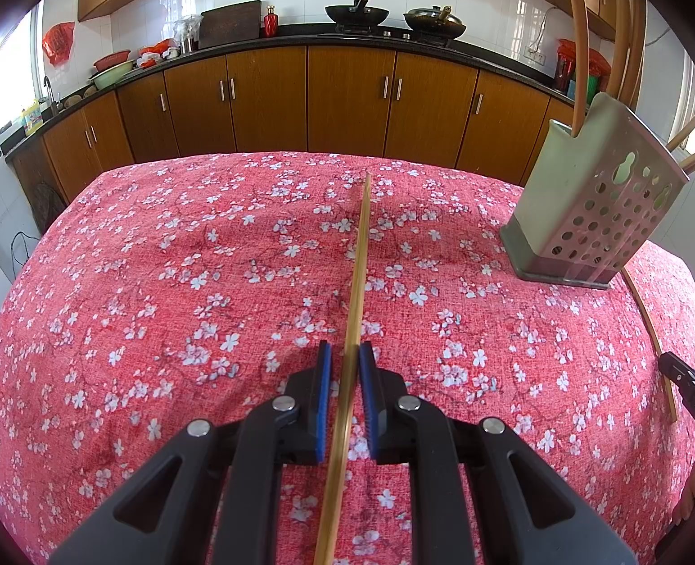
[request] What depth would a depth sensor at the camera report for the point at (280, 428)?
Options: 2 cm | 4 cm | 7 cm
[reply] 7 cm
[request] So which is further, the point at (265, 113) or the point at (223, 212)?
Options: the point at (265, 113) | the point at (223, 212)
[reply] the point at (265, 113)
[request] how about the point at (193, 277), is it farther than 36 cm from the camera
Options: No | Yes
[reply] No
